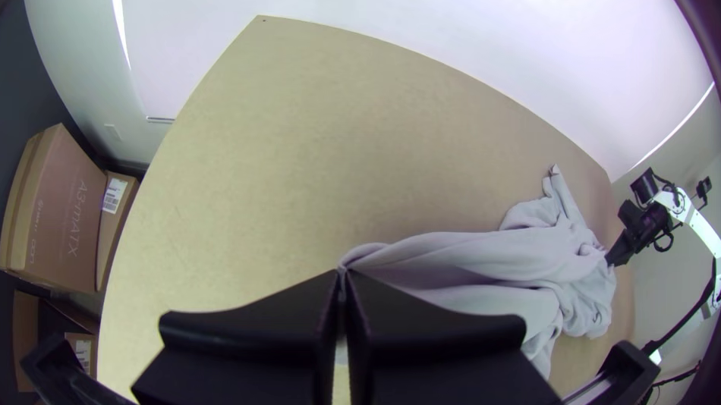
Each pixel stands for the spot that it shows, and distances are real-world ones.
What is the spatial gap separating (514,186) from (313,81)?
350 mm

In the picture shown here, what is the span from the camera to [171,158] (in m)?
0.229

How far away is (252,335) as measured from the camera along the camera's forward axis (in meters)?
0.037

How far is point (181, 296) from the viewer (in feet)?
0.590

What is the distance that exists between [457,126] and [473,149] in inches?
1.86

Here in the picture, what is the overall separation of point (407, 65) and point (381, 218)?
0.318m

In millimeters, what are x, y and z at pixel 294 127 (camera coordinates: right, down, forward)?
(-76, -88, 292)

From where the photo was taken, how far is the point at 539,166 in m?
0.435

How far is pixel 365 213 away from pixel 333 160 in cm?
7.0

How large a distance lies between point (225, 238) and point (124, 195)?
37.90 inches

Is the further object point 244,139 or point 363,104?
point 363,104

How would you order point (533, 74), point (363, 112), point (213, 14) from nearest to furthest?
point (363, 112) → point (213, 14) → point (533, 74)

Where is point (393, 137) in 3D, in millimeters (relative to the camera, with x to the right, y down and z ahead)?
(43, -84, 332)

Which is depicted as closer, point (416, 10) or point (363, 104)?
point (363, 104)

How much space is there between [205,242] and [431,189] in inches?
10.05

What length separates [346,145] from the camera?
0.302m

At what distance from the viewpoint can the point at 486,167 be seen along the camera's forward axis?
367 mm

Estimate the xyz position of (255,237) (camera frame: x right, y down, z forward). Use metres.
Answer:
(-0.096, 0.032, 0.226)

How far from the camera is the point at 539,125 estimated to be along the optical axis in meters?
0.529

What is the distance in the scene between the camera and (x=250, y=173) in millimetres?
251

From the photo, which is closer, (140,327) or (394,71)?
(140,327)

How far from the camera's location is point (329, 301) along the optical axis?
0.066 meters

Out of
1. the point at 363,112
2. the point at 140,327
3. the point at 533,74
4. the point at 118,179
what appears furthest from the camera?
the point at 118,179
